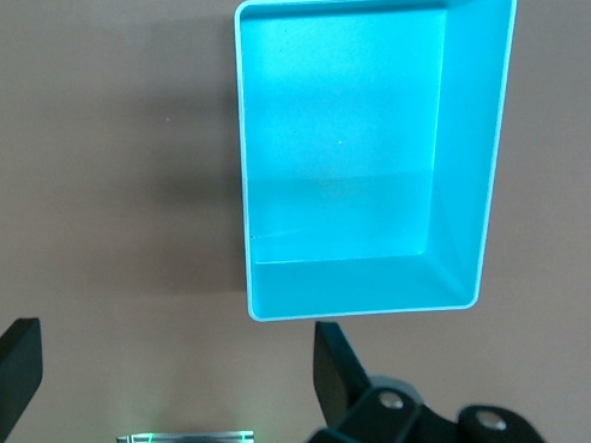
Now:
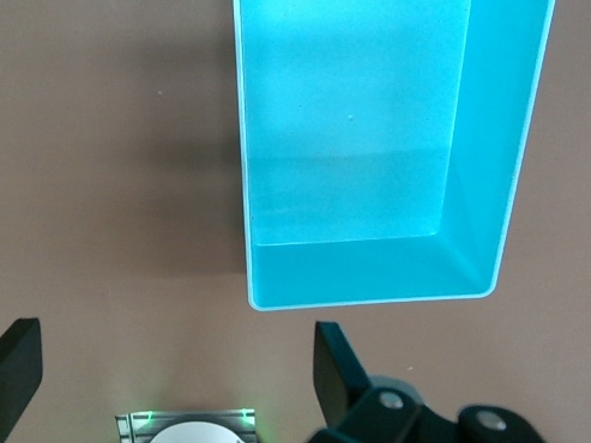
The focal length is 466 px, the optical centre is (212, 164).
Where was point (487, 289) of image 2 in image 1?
[471, 300]
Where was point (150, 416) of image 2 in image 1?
[150, 438]
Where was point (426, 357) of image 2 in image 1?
[419, 376]
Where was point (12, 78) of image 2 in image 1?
[34, 105]
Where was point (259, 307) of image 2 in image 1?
[258, 317]
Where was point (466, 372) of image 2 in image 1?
[459, 392]
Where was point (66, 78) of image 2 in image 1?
[83, 106]
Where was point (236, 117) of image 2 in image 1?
[237, 143]
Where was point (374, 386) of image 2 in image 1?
on the gripper
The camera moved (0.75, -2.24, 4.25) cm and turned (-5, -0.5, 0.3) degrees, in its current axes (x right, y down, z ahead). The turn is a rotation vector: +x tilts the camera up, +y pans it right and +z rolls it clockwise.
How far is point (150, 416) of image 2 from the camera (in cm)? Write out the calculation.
Same point in image 1: (150, 438)
Lens distortion: small
With the camera's turn undone = (150, 438) rotated by (5, 0.5, -0.3) degrees = (158, 386)
Parallax in y = 386 - 416 = -30 px
Pixels from centre = 386 - 164 = 222 px
Depth = (focal length * move down - pixels from centre * move ahead) / parallax = (466 * (-2.24) - 222 * 4.25) / (-30) = (-1043.84 - 943.5) / (-30) = -1987.34 / (-30) = 66.2 cm
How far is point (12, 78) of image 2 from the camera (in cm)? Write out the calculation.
Same point in image 1: (34, 105)
Lens distortion: small
With the camera's turn undone = (34, 105) rotated by (5, 0.5, -0.3) degrees = (36, 64)
Parallax in x = 36 - 12 = 24 px
Pixels from centre = 36 - 212 = -176 px
Depth = (focal length * move right - pixels from centre * move ahead) / parallax = (466 * 0.75 - (-176) * 4.25) / 24 = (349.5 - (-748)) / 24 = 1097.5 / 24 = 45.7 cm
